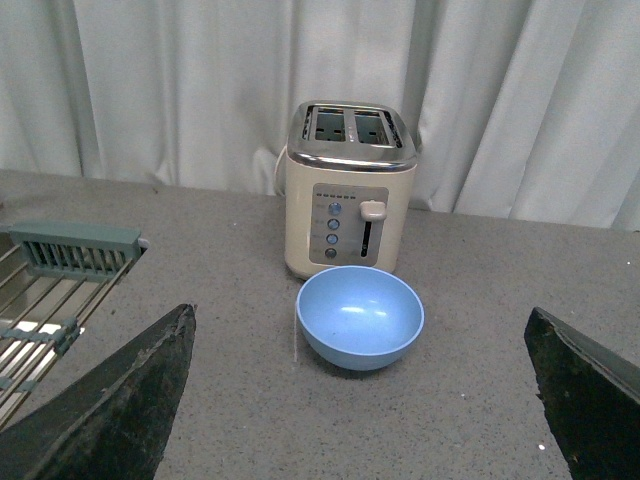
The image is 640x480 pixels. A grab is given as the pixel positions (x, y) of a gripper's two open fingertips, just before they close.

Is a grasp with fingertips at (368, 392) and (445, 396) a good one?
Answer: No

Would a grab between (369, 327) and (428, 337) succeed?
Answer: Yes

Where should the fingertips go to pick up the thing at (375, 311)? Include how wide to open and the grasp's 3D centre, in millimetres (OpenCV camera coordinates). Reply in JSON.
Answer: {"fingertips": [[363, 333], [429, 337]], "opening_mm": 71, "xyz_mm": [83, 96, 429]}

